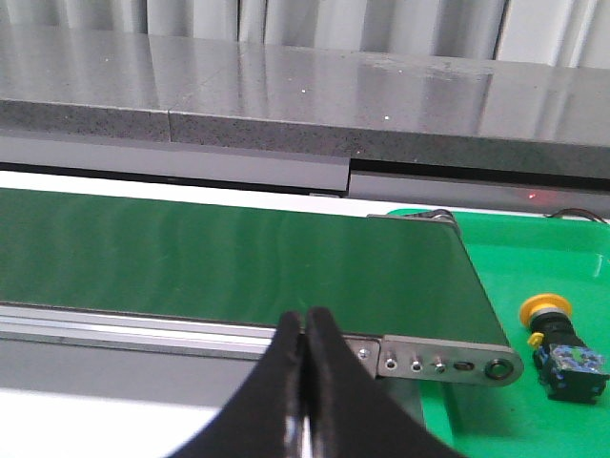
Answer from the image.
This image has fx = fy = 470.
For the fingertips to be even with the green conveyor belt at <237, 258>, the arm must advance 206 mm.
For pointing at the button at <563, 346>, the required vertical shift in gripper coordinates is down.
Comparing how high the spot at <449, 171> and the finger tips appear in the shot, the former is higher.
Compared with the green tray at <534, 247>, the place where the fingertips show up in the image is lower.
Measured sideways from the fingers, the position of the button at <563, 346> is 177 mm to the right.
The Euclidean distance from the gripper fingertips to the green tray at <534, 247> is 450 mm.
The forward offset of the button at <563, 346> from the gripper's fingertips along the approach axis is 179 mm.
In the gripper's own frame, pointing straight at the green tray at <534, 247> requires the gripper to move down.
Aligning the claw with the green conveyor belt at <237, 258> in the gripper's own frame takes 50 mm to the left and 74 mm down.
